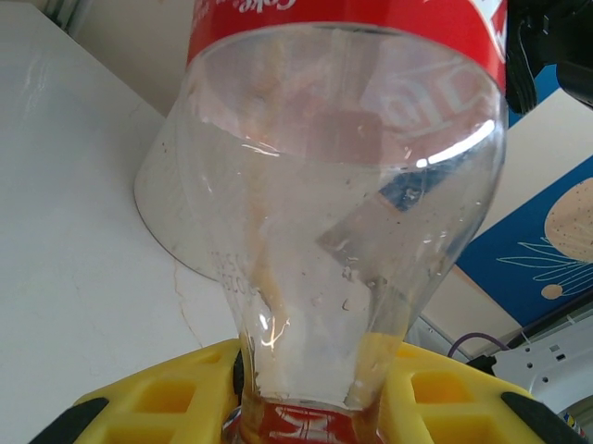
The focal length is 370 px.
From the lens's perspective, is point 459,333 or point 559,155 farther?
point 459,333

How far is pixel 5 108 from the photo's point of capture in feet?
1.220

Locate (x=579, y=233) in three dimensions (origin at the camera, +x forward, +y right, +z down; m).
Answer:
(0.621, 0.487, 0.021)

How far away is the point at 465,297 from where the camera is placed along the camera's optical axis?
2.356 ft

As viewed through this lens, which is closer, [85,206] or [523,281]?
[85,206]

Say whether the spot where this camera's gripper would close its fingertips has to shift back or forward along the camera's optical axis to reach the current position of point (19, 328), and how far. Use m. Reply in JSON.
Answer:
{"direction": "forward", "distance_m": 0.161}

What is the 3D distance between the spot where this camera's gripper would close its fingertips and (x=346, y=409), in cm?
3.4

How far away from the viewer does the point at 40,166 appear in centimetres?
35.4

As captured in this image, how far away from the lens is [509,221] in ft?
2.076

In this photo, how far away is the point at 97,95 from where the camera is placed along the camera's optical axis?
1.616 ft

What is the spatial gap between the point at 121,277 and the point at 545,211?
65.0 cm

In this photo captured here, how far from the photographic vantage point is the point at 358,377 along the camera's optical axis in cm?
6.8

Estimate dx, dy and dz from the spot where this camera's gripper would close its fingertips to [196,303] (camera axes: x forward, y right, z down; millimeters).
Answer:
(281, -105, 50)

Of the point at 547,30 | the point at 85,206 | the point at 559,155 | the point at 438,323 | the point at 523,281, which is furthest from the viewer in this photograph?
the point at 438,323

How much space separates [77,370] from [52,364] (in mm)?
17

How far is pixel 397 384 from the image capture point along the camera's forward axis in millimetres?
66

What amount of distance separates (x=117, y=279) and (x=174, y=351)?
8.4 centimetres

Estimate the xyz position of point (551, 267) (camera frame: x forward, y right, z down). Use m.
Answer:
(0.659, 0.466, 0.085)

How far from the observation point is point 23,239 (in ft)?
0.975

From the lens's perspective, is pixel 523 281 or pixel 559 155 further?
pixel 523 281

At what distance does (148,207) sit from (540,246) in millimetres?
648

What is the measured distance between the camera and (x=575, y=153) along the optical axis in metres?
0.562

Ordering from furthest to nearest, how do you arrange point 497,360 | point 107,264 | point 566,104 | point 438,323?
point 438,323
point 566,104
point 497,360
point 107,264

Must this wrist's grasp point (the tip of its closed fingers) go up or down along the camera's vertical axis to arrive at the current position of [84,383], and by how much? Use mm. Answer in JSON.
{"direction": "down", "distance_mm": 82}

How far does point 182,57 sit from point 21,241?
421 mm

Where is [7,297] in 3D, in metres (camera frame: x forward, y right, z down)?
(0.262, -0.210, 0.055)

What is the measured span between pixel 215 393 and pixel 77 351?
0.863ft
